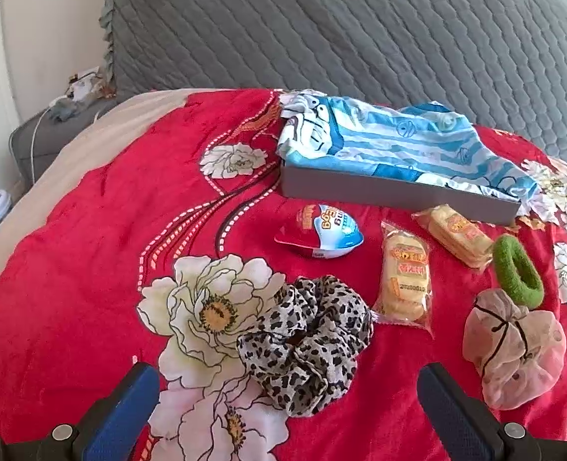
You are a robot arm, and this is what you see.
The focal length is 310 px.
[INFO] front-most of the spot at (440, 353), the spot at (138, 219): the spot at (440, 353)
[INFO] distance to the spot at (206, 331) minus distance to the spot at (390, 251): -0.036 metres
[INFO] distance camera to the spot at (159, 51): 0.649 metres
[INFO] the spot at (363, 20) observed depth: 0.586 metres
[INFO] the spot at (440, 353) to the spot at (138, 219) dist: 0.307 metres
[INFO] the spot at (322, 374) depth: 0.168 metres
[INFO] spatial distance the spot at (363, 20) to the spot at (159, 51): 0.497 metres
